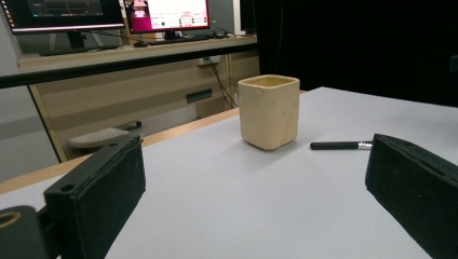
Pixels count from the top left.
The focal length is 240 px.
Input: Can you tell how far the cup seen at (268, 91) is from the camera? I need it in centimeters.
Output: 34.3 cm, roughly.
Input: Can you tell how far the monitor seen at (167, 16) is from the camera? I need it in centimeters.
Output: 172.7 cm, roughly.
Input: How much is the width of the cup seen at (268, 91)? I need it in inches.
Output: That'd be about 3.8 in.
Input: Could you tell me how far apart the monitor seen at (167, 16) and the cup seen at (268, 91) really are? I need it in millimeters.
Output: roughly 1669 mm
